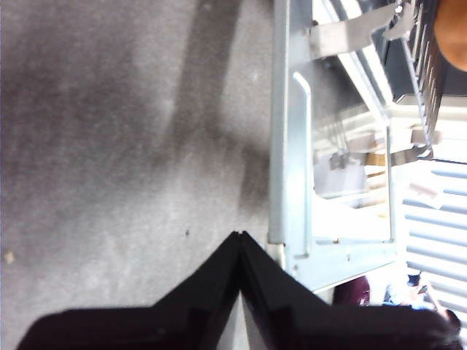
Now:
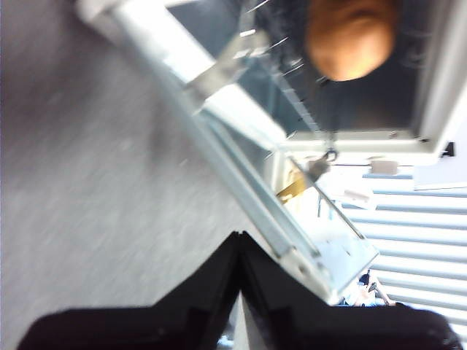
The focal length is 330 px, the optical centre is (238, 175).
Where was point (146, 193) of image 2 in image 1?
[259, 131]
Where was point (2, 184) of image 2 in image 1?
[149, 85]
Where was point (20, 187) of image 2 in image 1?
[163, 94]
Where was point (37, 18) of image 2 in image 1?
out of view
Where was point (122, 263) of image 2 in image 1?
[233, 199]
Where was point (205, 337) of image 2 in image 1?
on the gripper
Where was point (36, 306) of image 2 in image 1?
[163, 221]
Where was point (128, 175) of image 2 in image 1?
[247, 108]
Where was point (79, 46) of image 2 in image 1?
out of view
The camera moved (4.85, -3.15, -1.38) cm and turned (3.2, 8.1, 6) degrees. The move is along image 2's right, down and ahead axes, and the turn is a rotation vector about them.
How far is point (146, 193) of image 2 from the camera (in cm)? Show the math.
Same point in image 1: (259, 131)
Lens distortion: small
Corrected for the turn = (259, 131) rotated by (-3.2, -8.1, -6) degrees = (209, 150)
Disparity in x = 209 - 146 = 63 px
Pixels from centre = 209 - 238 = -29 px
Depth = (focal length × move right - pixels from centre × move ahead) / disparity = (330 × 4.85 - (-29) × (-1.38)) / 63 = (1600.5 - 40.02) / 63 = 1560.48 / 63 = 24.8 cm
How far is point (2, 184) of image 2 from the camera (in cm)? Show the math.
Same point in image 1: (149, 85)
Lens distortion: small
Corrected for the turn = (149, 85) rotated by (-3.2, -8.1, -6) degrees = (90, 113)
Disparity in x = 90 - 2 = 88 px
Pixels from centre = 90 - 238 = -148 px
Depth = (focal length × move right - pixels from centre × move ahead) / disparity = (330 × 4.85 - (-148) × (-1.38)) / 88 = (1600.5 - 204.24) / 88 = 1396.26 / 88 = 15.9 cm
